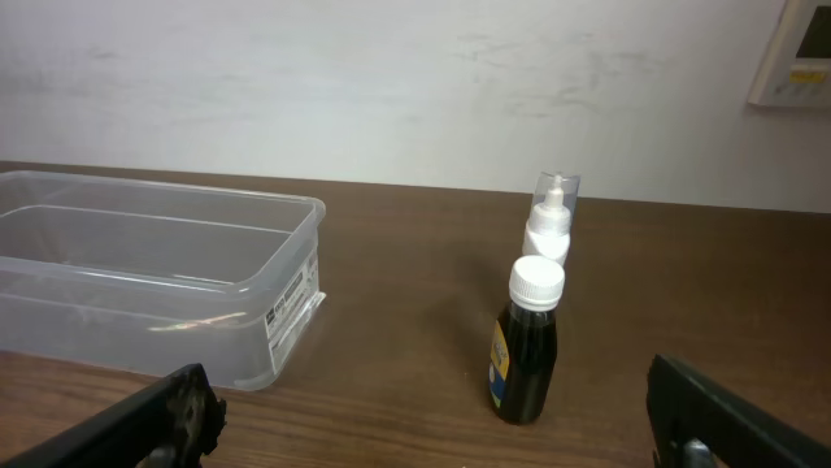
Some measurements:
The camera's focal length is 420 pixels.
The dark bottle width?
about 37 mm

